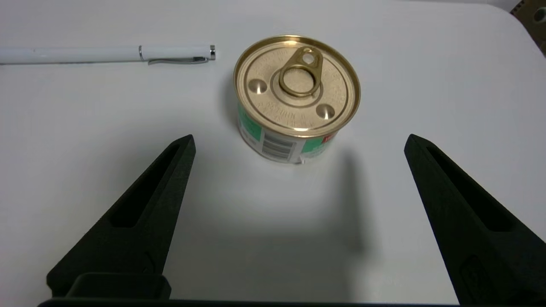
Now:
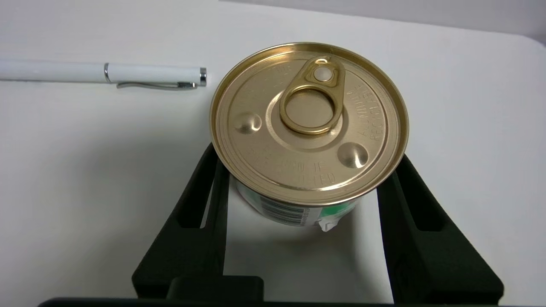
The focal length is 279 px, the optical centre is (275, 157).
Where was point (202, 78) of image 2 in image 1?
[212, 53]
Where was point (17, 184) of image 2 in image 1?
[84, 132]
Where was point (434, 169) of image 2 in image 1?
[403, 120]
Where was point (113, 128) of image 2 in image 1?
[147, 93]
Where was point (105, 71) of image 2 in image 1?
[139, 52]
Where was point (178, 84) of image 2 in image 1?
[194, 59]
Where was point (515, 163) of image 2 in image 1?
[477, 115]
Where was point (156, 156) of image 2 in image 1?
[180, 112]
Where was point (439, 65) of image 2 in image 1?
[414, 37]
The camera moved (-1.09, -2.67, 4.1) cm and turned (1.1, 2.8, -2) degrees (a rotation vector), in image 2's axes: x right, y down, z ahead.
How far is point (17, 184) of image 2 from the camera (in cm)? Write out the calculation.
In image 1: (84, 132)
Lens distortion: small
Without the rotation = (84, 132) rotated by (-1.1, -2.8, 2) degrees = (65, 129)
Disparity in y = 129 − 184 = -55 px
Pixels from centre = 129 − 157 = -28 px
Depth = (focal length × move down − pixels from centre × move ahead) / disparity = (279 × (-2.67) − (-28) × 4.1) / (-55) = (-744.93 − (-114.8)) / (-55) = -630.13 / (-55) = 11.5 cm
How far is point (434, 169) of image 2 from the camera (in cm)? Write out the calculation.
In image 1: (403, 120)
Lens distortion: small
Without the rotation = (403, 120) rotated by (-1.1, -2.8, 2) degrees = (388, 130)
Disparity in x = 388 − 434 = -46 px
Pixels from centre = 388 − 275 = 113 px
Depth = (focal length × move right − pixels from centre × move ahead) / disparity = (279 × (-1.09) − 113 × 4.1) / (-46) = (-304.11 − 463.3) / (-46) = -767.41 / (-46) = 16.7 cm
